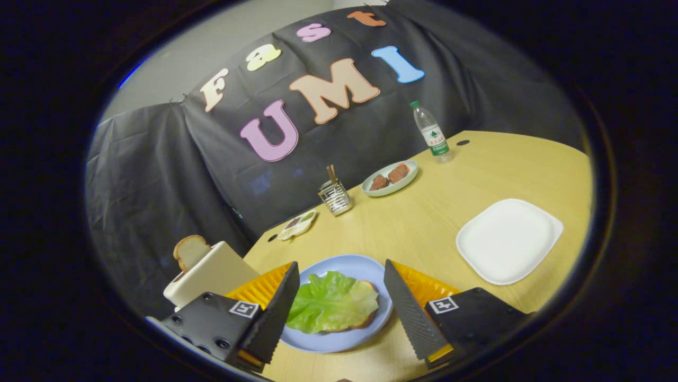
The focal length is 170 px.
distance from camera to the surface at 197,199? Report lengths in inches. That's 28.7 in.
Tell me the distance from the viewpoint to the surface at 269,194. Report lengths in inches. Estimated at 35.6 in.
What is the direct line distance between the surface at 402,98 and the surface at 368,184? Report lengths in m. The distance is about 0.541 m.
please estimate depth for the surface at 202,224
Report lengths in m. It's 0.707 m away.
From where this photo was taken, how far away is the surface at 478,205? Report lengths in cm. The surface at 478,205 sits about 23.9 cm away.
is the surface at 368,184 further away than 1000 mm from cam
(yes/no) no
